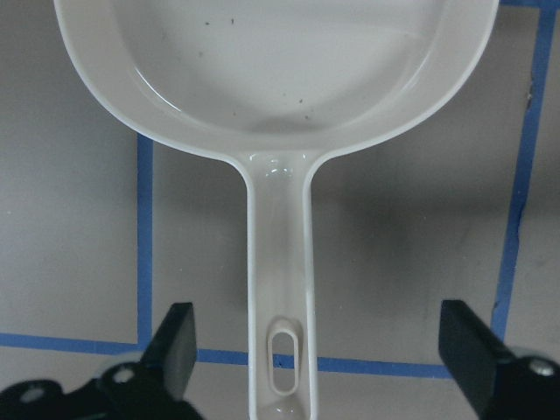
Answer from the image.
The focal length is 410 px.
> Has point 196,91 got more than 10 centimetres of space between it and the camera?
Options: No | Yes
Yes
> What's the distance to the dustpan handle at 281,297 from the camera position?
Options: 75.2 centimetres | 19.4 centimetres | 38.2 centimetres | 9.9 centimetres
19.4 centimetres
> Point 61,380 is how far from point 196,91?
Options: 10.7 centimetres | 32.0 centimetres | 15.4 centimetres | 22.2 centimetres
22.2 centimetres
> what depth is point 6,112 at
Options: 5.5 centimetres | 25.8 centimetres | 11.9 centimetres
25.8 centimetres
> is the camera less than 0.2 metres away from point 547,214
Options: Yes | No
No
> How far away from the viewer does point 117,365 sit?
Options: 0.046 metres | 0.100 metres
0.100 metres
